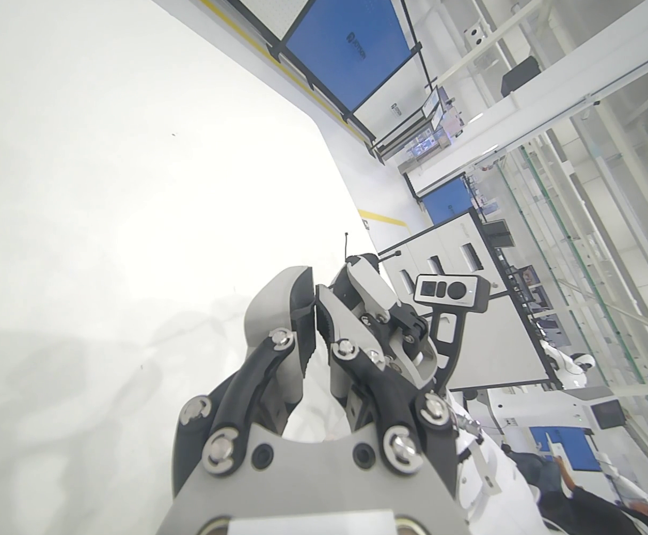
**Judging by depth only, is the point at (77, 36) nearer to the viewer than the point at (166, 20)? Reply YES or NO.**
YES

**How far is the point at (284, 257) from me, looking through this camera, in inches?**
12.6 inches

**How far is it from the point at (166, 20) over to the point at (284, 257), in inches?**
13.6 inches

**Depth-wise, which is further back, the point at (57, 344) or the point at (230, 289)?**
the point at (230, 289)

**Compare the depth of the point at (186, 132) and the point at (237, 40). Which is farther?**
the point at (237, 40)

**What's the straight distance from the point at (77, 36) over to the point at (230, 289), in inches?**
10.6 inches

